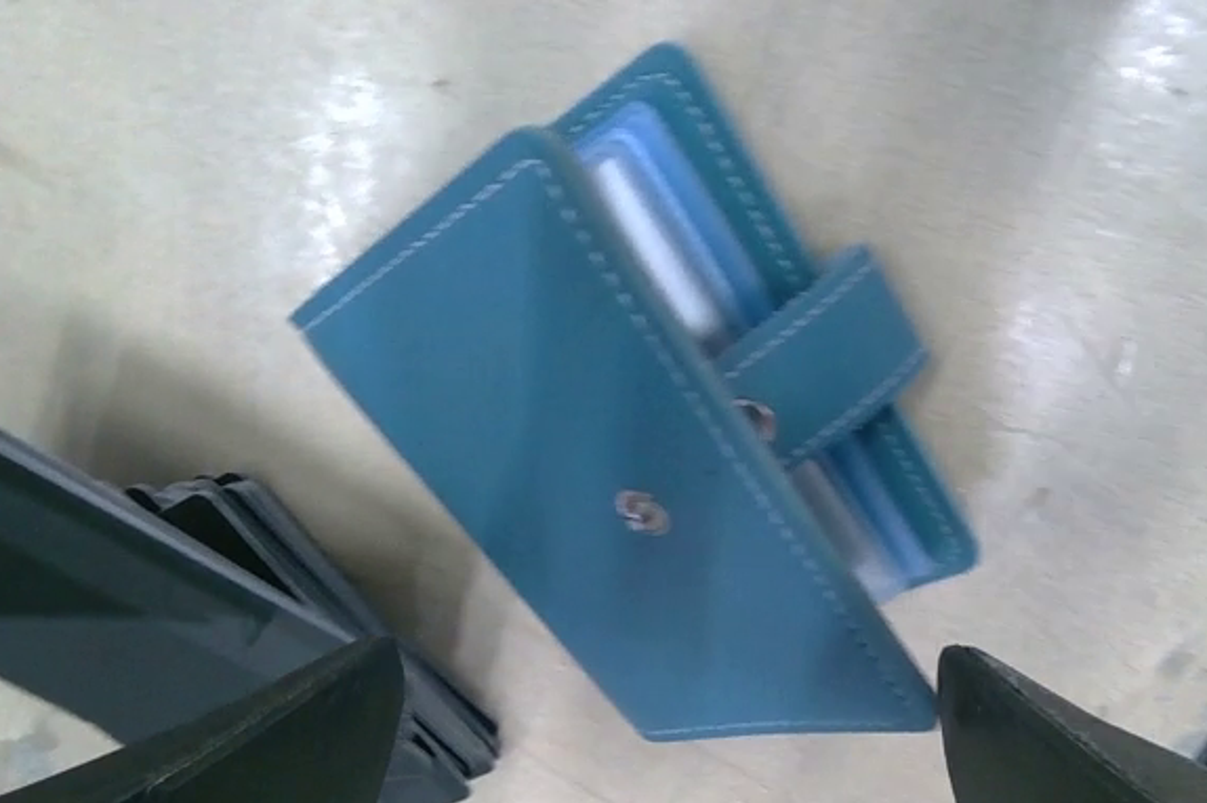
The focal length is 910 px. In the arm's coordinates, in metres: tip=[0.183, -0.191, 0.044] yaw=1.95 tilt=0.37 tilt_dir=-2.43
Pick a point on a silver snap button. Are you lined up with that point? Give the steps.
Silver snap button: pixel (646, 520)
Spot straight below the gripper: (668, 650)
Offset right in the picture: about -0.002 m
Offset up in the picture: about 0.028 m
Picture right, in the arm's axes = (cos(yaw), sin(yaw)) = (cos(1.95), sin(1.95)) = (-0.370, 0.929)
Picture up, in the arm's axes = (-sin(yaw), cos(yaw)) = (-0.929, -0.370)
Move = offset right * picture right + offset up * picture up = -0.002 * (-0.370, 0.929) + 0.028 * (-0.929, -0.370) = (-0.025, -0.012) m
New position = tip + move = (0.183, -0.191) + (-0.025, -0.012) = (0.158, -0.203) m
Distance to move = sqrt((-0.025)^2 + (-0.012)^2) = 0.028 m
Lined up (within 0.02 m)? 0.028 >= 0.02, so no
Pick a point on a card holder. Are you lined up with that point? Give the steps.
Card holder: pixel (604, 446)
Spot straight below the gripper: (668, 650)
Offset right in the picture: about -0.007 m
Offset up in the picture: about 0.039 m
Picture right, in the arm's axes = (cos(yaw), sin(yaw)) = (cos(1.95), sin(1.95)) = (-0.370, 0.929)
Picture up, in the arm's axes = (-sin(yaw), cos(yaw)) = (-0.929, -0.370)
Move = offset right * picture right + offset up * picture up = -0.007 * (-0.370, 0.929) + 0.039 * (-0.929, -0.370) = (-0.034, -0.021) m
New position = tip + move = (0.183, -0.191) + (-0.034, -0.021) = (0.149, -0.212) m
Distance to move = sqrt((-0.034)^2 + (-0.021)^2) = 0.040 m
Lined up (within 0.02 m)? 0.040 >= 0.02, so no
